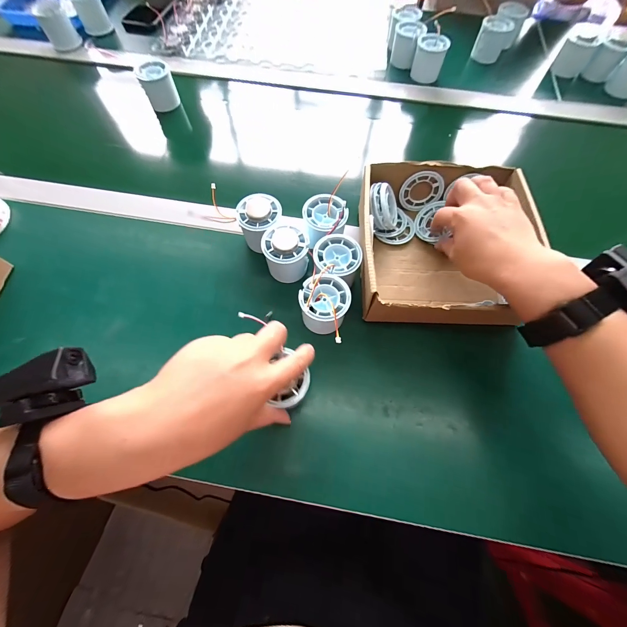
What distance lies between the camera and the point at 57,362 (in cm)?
19.5

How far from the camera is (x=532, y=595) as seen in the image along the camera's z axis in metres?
0.73

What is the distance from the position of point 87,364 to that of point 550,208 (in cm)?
133.9

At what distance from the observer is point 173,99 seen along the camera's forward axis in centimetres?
50.7

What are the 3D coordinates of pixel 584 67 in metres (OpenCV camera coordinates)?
(0.499, -0.454, 0.536)

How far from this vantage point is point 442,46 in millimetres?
507

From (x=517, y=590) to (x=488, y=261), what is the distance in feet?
3.30

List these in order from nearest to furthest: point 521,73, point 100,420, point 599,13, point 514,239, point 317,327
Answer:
point 100,420 < point 514,239 < point 317,327 < point 521,73 < point 599,13

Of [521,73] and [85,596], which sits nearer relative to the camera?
[521,73]

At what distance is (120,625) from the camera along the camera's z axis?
29.87 inches

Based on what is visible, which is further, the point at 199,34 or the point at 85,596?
the point at 85,596

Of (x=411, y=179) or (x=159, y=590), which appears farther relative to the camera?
(x=159, y=590)

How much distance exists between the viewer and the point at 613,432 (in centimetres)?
22.2

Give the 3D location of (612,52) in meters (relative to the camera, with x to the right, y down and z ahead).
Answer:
(0.525, -0.457, 0.510)

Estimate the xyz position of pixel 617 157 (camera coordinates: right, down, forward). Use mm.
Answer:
(815, -417, 779)

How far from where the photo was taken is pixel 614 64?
20.38 inches

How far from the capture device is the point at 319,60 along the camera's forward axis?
1.948 feet

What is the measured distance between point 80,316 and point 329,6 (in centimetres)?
82.8

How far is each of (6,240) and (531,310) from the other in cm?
63.0

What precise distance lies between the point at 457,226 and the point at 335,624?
0.57m

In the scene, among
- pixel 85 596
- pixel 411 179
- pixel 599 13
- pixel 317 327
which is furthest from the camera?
pixel 599 13

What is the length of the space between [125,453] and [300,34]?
2.639ft

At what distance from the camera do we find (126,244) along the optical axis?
1.293ft
